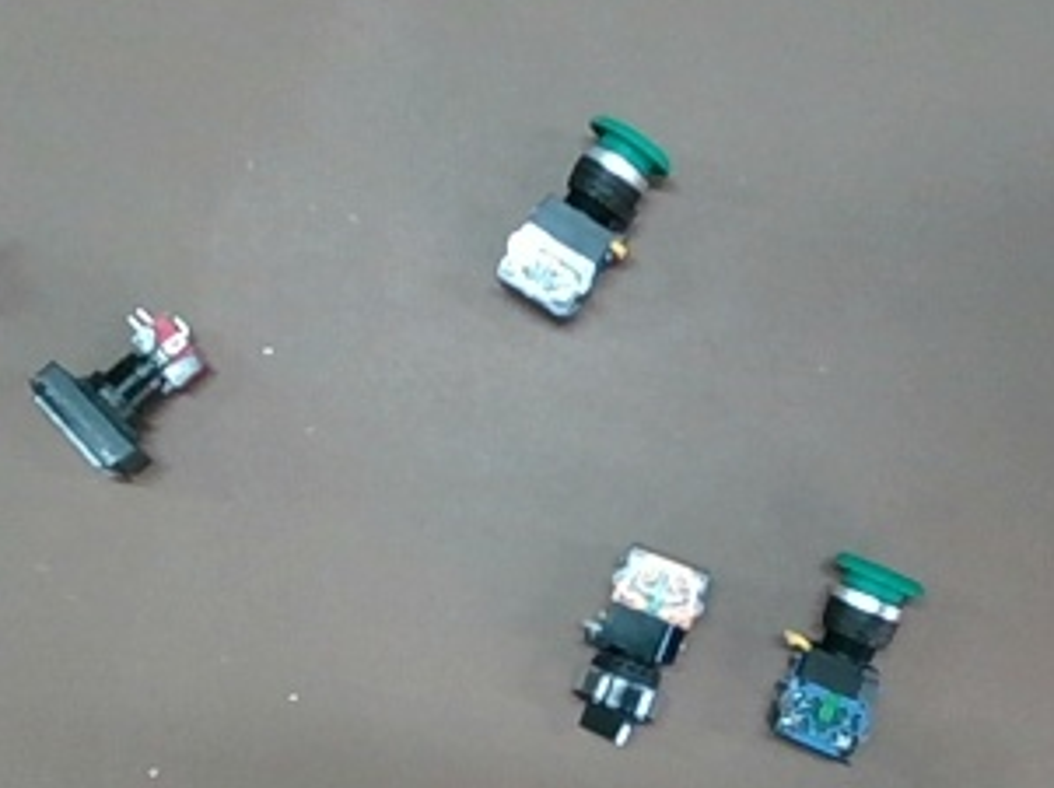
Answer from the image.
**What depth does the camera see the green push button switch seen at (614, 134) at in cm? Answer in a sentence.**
It's roughly 53.9 centimetres from the lens.

